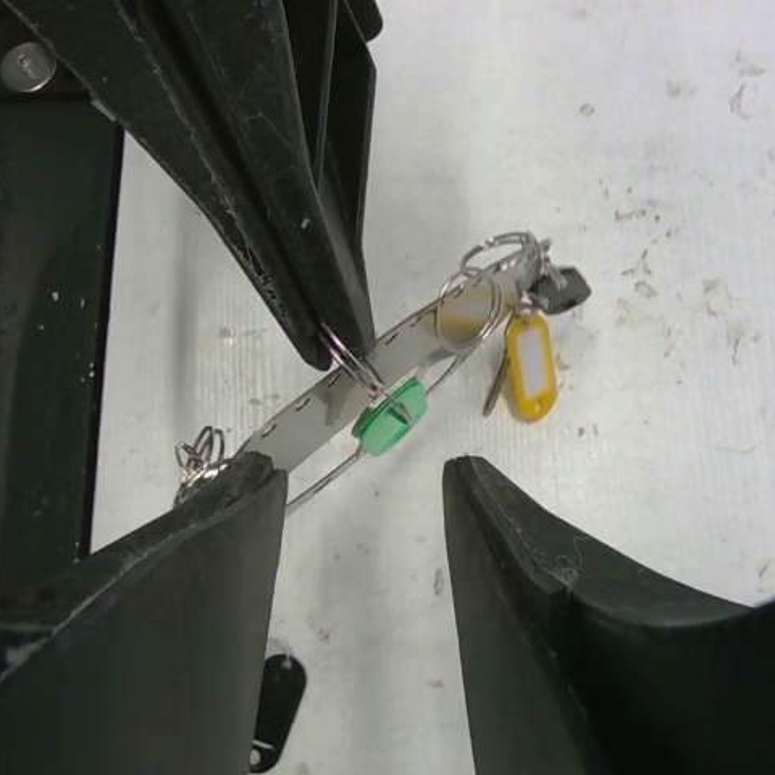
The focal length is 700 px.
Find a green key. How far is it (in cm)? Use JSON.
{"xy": [381, 428], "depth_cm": 16.5}
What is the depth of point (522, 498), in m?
0.12
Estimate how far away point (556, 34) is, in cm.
36.7
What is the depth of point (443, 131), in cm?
35.7
